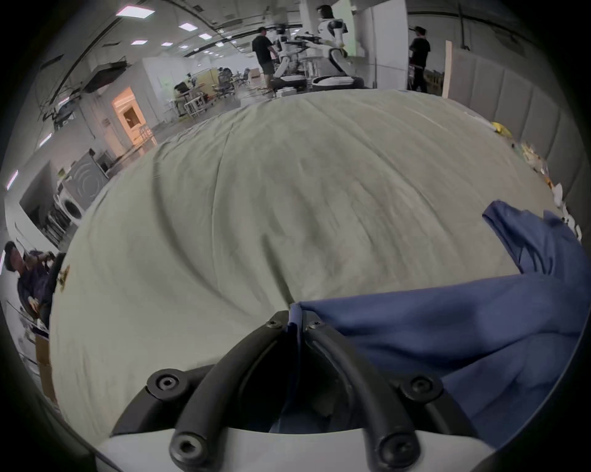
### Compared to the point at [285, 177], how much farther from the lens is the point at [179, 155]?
approximately 14.8 cm

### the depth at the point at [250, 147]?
approximately 29.6 cm

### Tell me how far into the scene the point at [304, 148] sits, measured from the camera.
approximately 26.0 cm

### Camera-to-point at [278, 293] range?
approximately 13.5 cm

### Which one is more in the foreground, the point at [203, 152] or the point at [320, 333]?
the point at [320, 333]

